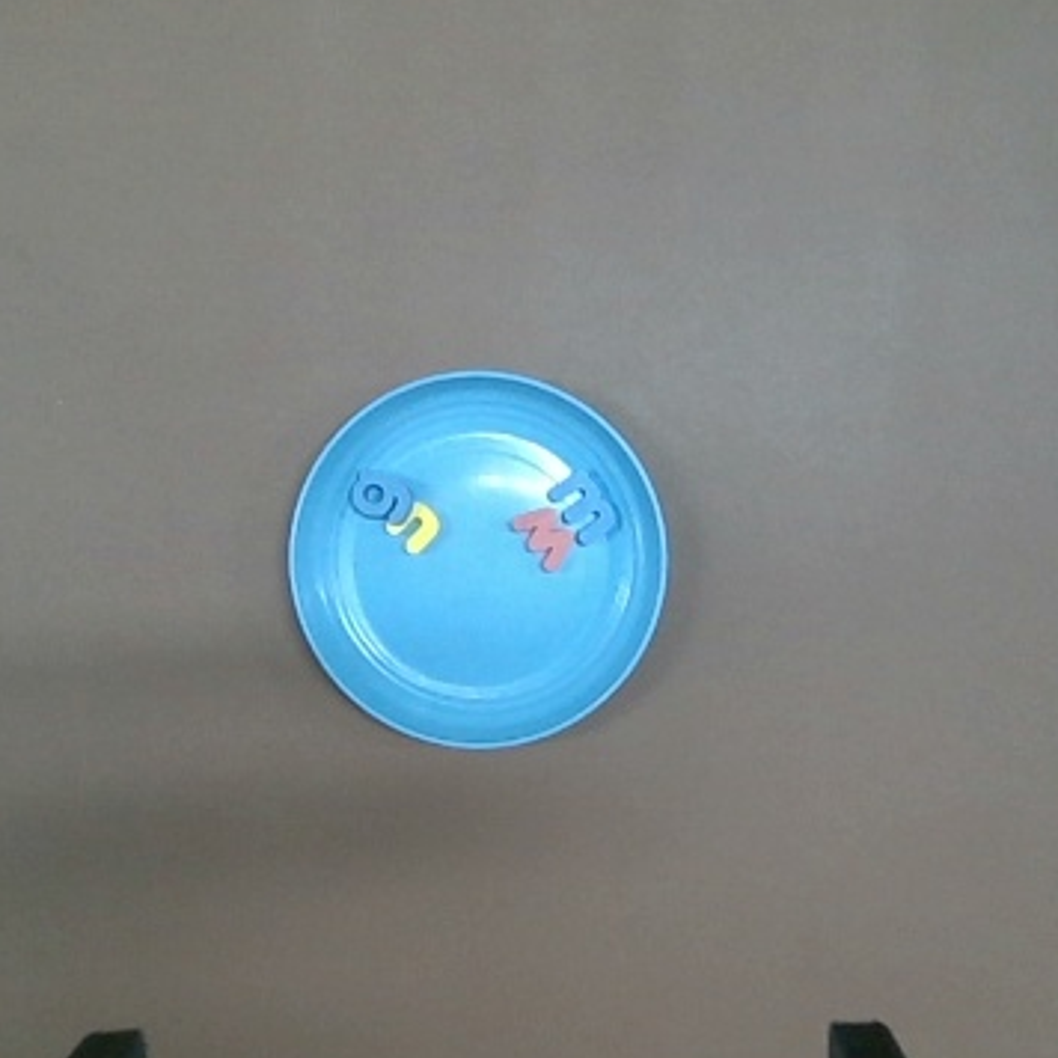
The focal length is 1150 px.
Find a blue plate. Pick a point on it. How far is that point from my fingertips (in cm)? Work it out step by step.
Where the fingertips would meet: pixel (492, 1041), depth ≈ 16.4 cm
Blue plate: pixel (479, 530), depth ≈ 61.7 cm
Ahead = object depth - fingertip depth = 61.7 - 16.4 = 45.3 cm
Right of the fingertips ≈ -3.6 cm
Down from the fingertips ≈ -10.9 cm
Distance = √(ahead² + right² + down²) = √(45.3² + (-3.6)² + (-10.9)²) = 46.7 cm
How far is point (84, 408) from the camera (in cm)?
60.8
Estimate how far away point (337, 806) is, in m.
0.64
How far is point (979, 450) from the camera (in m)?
0.62
